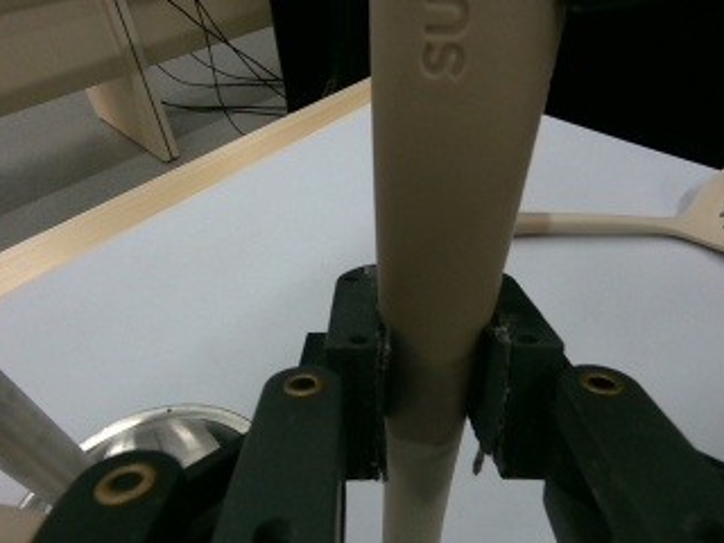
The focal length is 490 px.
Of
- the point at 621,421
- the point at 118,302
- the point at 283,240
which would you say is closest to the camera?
the point at 621,421

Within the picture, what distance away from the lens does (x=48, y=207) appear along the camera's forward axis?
157.4cm

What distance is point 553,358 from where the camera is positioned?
0.076 meters

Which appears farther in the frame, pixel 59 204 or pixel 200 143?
pixel 200 143

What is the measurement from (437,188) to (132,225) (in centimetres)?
44.1

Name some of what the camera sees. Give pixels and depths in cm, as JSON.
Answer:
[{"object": "spatula", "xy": [451, 170], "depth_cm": 6.6}]

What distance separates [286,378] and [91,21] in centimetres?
164.4

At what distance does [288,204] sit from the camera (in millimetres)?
432

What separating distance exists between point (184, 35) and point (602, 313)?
5.266 ft

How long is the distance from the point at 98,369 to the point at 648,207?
429 millimetres

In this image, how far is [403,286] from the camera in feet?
0.263

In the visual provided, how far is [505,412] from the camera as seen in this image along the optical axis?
7.9cm

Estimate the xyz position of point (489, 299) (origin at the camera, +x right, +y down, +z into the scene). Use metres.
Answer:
(0.022, 0.005, 0.083)

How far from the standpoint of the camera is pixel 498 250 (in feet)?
0.252

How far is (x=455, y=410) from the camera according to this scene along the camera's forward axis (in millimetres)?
96

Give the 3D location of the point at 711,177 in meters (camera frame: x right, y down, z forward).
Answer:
(0.286, -0.077, 0.387)

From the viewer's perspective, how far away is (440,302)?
0.080 meters

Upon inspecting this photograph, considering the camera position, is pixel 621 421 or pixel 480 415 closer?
pixel 621 421
